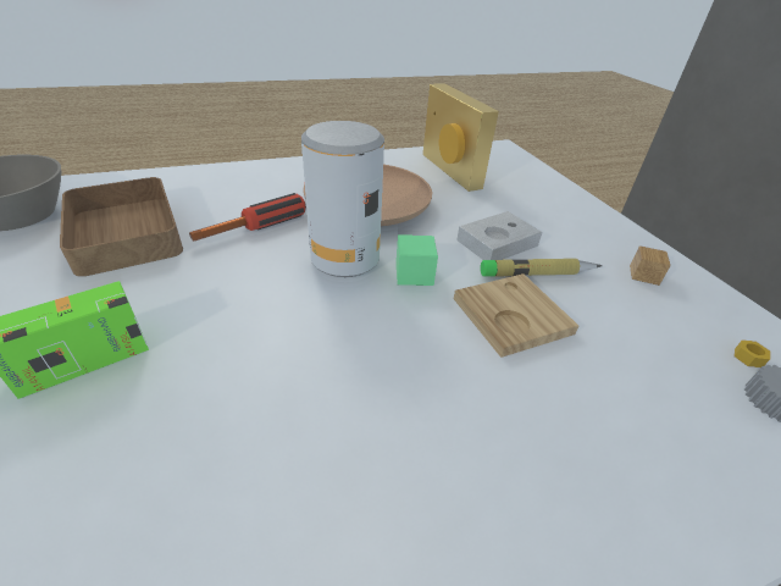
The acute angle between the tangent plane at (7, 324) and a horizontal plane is 0°.
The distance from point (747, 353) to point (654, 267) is 10.3 cm.
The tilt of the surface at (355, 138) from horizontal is 0°.
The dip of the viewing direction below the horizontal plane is 39°.
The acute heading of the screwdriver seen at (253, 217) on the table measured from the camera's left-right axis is 40°.
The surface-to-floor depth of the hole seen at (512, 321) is 0.5 cm.
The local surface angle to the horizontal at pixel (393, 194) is 0°.
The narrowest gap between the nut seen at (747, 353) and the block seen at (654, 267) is 8.4 cm.
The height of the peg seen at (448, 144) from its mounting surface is 0.9 cm.
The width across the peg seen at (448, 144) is 4.8 cm.
